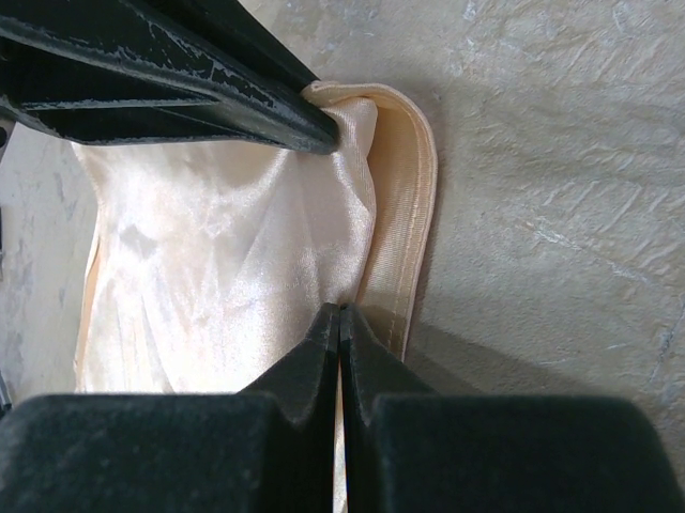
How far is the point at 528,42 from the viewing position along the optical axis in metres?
0.116

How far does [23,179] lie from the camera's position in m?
0.489

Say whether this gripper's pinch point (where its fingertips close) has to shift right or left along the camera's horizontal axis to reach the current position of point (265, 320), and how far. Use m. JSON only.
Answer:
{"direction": "left", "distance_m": 0.028}

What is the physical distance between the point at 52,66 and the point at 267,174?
76mm

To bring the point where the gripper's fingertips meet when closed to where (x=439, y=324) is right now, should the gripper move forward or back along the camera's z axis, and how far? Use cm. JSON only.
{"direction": "back", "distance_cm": 1.9}

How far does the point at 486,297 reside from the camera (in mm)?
121

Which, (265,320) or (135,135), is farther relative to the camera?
(265,320)

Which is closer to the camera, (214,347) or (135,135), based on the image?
(135,135)

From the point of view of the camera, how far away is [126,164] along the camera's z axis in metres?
0.261

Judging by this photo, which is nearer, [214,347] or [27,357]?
[214,347]

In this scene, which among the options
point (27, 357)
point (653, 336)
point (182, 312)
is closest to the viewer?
point (653, 336)

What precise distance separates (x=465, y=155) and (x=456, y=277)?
33mm

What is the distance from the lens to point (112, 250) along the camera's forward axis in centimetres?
28.6

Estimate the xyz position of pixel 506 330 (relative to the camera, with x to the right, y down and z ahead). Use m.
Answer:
(0.042, 0.019, 0.117)

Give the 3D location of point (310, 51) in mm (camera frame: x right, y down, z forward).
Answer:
(-12, -76, 174)

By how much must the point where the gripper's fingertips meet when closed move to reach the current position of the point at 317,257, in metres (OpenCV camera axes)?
(-0.008, -0.018, 0.008)

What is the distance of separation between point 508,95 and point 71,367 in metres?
0.369

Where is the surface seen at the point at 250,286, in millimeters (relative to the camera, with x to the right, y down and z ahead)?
(-36, 12, 184)

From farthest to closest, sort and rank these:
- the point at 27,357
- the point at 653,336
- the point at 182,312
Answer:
the point at 27,357, the point at 182,312, the point at 653,336

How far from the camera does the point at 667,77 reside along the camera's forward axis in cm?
9.5

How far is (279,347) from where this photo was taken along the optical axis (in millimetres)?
170

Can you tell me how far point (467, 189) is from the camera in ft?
0.415

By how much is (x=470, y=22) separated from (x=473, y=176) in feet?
0.141

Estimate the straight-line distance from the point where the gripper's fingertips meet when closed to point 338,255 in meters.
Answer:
0.018

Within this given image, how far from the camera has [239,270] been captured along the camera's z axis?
191 millimetres

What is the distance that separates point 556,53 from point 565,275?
53 mm
